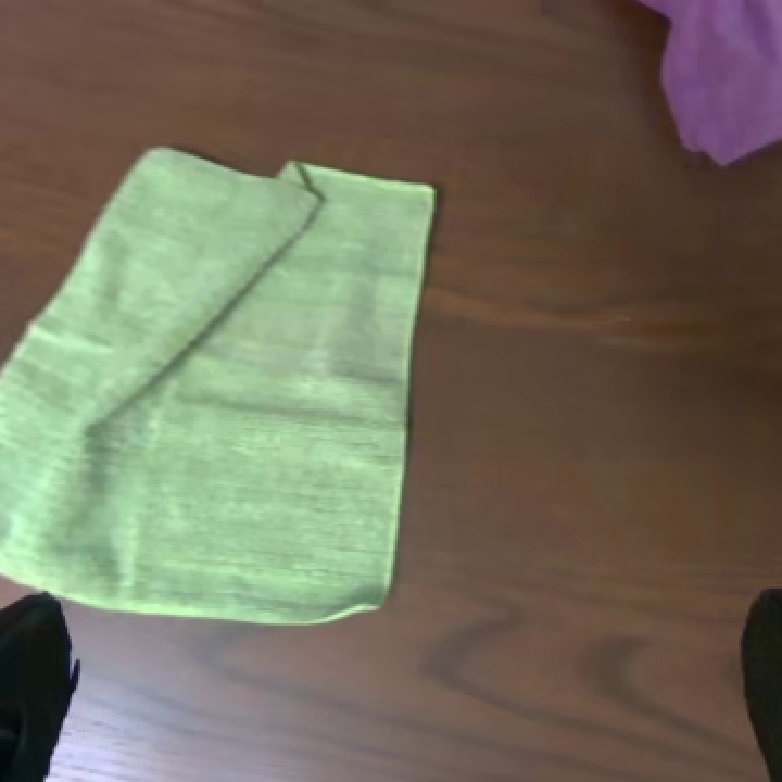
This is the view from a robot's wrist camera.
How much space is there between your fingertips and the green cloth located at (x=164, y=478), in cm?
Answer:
My estimate: 36.8 cm.
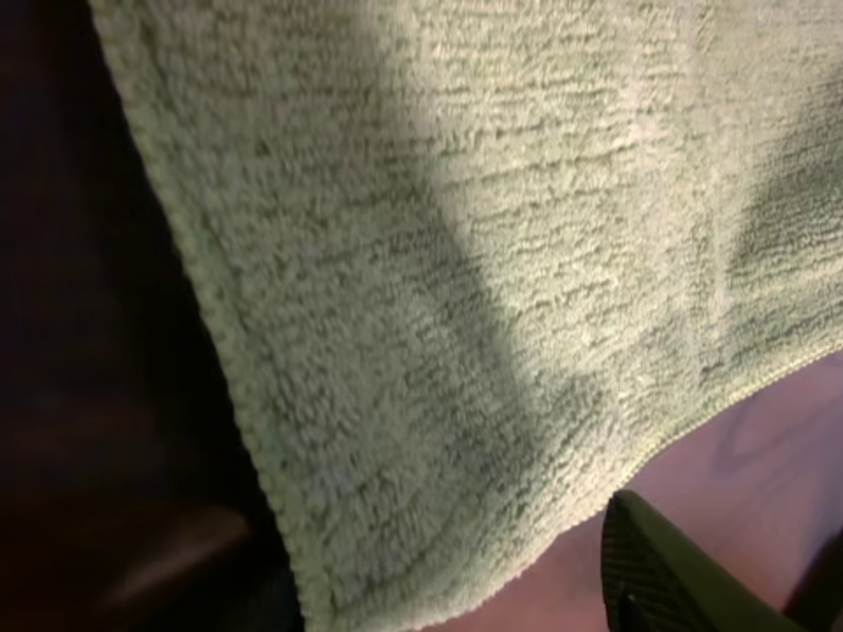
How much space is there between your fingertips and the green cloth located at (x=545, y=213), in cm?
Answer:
My estimate: 5.7 cm.
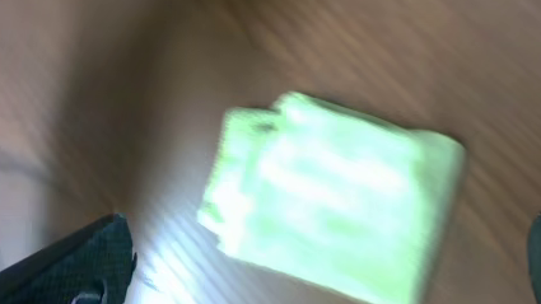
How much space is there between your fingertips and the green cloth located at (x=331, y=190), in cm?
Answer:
My estimate: 19.4 cm.
